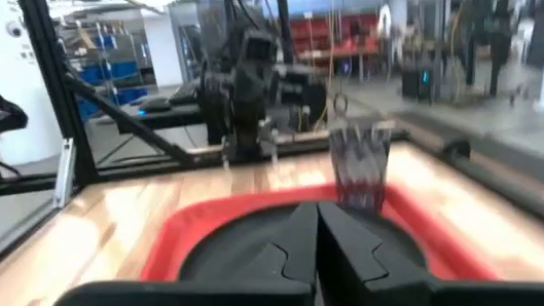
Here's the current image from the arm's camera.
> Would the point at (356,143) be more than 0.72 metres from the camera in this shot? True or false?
False
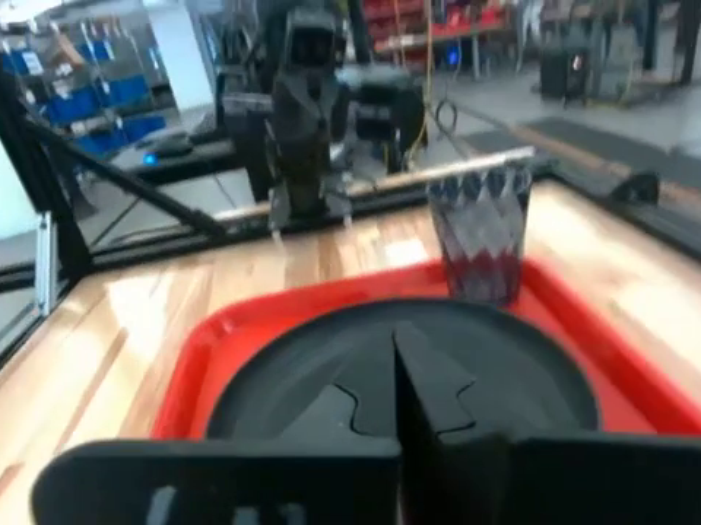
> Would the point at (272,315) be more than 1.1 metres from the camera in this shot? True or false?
False
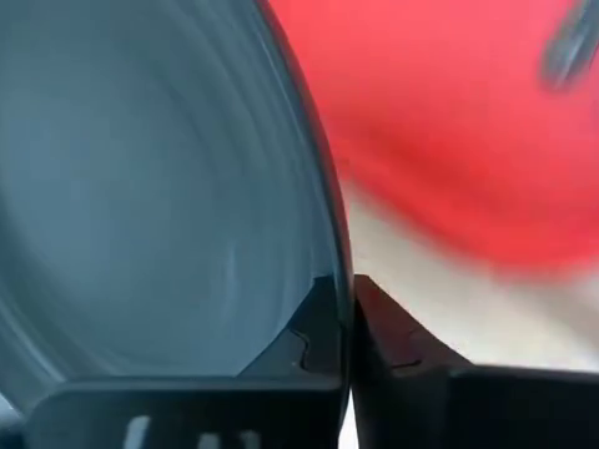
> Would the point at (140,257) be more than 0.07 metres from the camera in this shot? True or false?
True
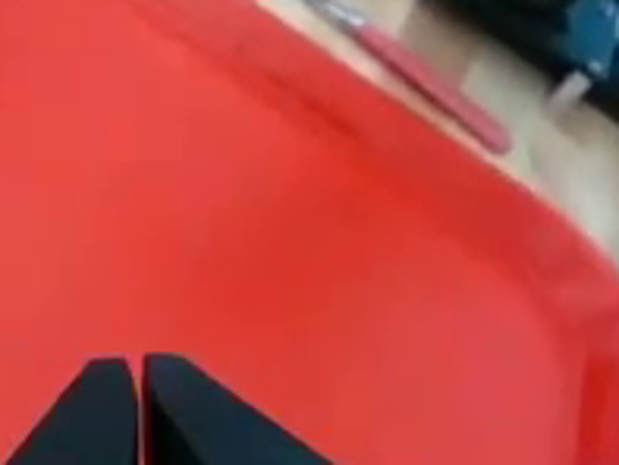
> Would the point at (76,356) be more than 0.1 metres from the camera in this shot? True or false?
True
